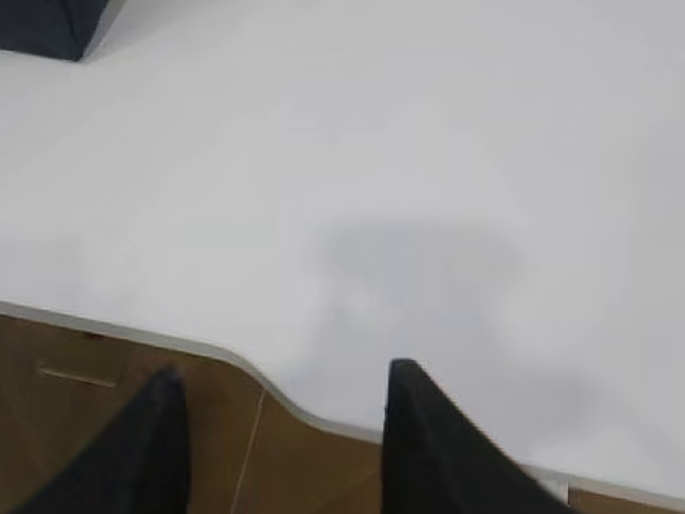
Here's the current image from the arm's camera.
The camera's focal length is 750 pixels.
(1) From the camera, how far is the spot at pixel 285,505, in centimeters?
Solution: 114.0 centimeters.
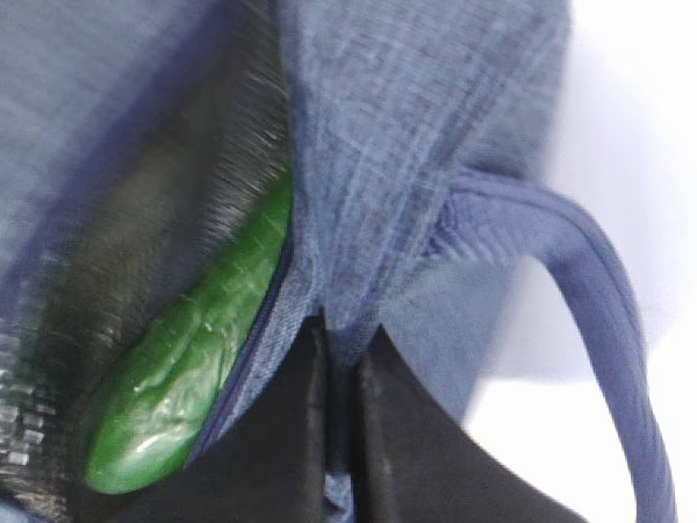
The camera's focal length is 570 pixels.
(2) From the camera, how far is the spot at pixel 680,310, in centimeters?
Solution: 15.5 centimeters.
